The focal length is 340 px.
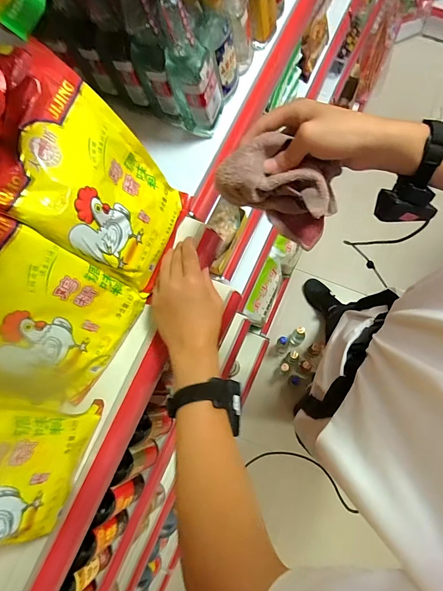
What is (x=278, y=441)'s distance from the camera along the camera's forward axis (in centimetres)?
148.6

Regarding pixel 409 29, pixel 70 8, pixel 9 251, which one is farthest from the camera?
pixel 409 29

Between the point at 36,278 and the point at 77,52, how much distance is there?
1.264 ft

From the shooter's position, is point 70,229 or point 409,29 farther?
point 409,29

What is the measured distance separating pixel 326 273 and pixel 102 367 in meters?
1.364

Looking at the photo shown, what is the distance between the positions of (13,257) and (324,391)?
437 millimetres

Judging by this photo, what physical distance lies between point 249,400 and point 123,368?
1.153 meters

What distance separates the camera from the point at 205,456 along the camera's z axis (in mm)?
324

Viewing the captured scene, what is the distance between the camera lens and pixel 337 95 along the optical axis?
1541 millimetres

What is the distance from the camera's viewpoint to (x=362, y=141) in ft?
1.084

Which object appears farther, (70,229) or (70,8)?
(70,8)

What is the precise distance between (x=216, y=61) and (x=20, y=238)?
373 millimetres

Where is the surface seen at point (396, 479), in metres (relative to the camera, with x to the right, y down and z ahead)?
(0.145, 0.152, 0.252)

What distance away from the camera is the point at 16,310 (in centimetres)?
38.2

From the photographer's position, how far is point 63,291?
0.403 meters

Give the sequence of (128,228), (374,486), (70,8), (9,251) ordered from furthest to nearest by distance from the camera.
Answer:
(70,8)
(128,228)
(9,251)
(374,486)

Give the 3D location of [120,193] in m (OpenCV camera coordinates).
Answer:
(-0.114, -0.118, 0.440)

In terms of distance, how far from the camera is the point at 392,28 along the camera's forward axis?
6.590 feet

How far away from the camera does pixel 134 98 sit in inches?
23.27

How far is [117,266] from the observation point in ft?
1.478

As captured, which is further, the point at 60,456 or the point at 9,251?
the point at 60,456

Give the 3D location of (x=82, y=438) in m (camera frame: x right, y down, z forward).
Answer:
(-0.162, 0.176, 0.432)

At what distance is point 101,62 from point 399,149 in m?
0.462
